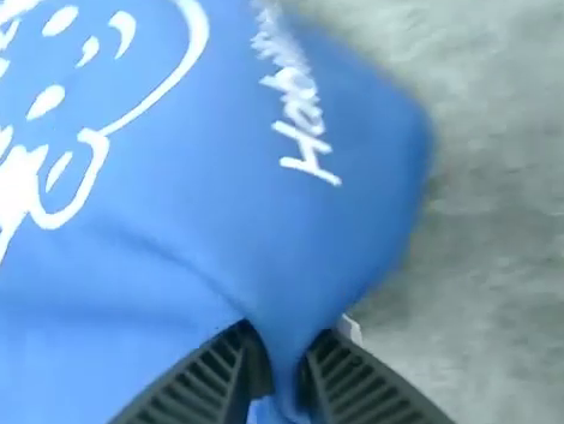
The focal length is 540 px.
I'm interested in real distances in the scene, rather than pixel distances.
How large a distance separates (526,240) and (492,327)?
0.04m

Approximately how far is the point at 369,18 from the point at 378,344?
15.1 cm

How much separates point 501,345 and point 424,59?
0.13 metres

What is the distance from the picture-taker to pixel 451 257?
0.766 feet

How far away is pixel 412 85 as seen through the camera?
0.25m

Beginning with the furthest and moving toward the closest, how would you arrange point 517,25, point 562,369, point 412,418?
point 517,25, point 562,369, point 412,418

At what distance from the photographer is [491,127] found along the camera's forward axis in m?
0.24

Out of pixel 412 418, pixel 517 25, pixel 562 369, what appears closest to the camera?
pixel 412 418

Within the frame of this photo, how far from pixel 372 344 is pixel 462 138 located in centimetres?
10.0

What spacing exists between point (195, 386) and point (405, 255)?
153 mm

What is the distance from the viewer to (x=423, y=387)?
0.23 m

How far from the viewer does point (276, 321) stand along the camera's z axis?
13.6cm

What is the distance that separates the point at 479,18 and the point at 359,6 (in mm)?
56

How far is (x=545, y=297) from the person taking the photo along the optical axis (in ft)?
0.73

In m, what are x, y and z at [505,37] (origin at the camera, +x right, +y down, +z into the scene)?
(0.101, -0.079, 0.244)

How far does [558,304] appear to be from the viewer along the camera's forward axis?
221 mm

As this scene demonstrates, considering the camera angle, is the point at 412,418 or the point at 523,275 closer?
the point at 412,418

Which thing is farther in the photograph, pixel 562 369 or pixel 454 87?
pixel 454 87

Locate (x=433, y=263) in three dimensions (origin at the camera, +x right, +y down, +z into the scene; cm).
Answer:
(6.7, 2.3, 23.5)

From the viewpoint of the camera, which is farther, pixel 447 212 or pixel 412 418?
pixel 447 212

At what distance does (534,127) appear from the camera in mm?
235

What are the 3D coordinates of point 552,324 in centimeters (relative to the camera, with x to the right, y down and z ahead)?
(11.4, 4.7, 22.1)

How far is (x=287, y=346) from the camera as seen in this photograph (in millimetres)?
133
